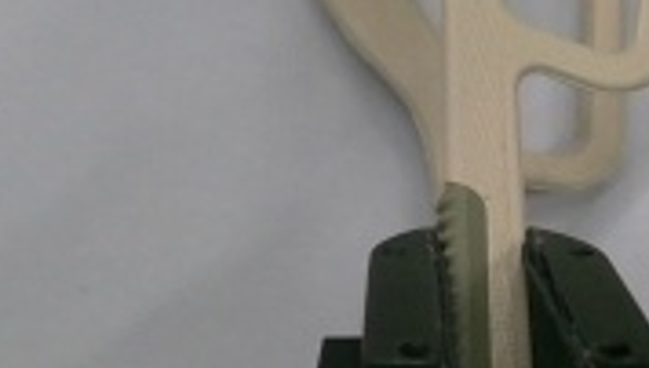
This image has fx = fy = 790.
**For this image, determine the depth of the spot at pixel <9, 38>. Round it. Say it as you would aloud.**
seventeen centimetres

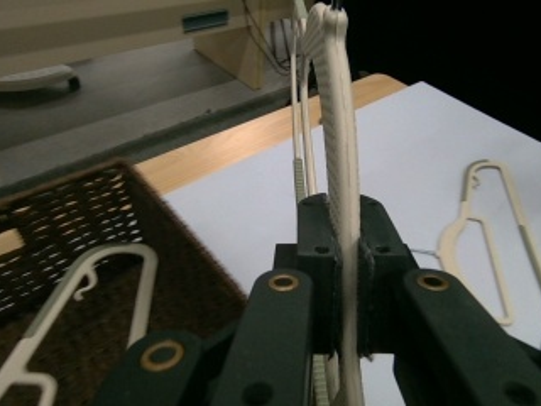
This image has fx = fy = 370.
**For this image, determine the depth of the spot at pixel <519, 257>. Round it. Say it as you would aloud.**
forty-two centimetres

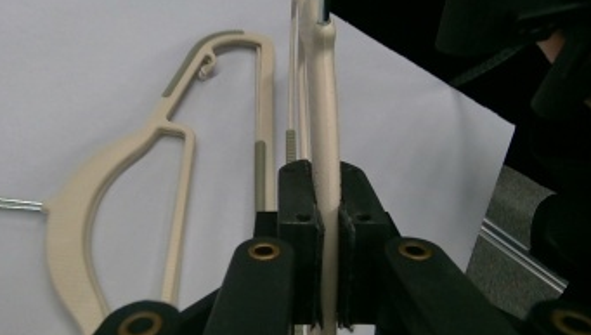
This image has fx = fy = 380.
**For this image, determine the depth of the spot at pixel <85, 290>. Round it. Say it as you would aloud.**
nineteen centimetres

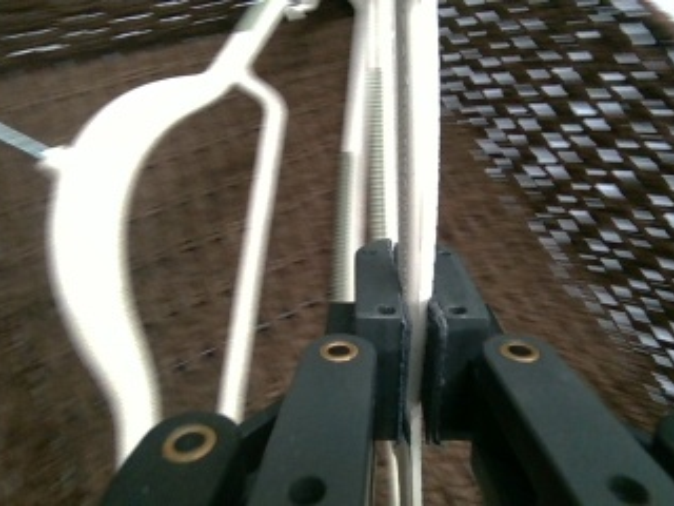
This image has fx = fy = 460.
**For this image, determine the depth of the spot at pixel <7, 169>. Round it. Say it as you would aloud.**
twenty-two centimetres

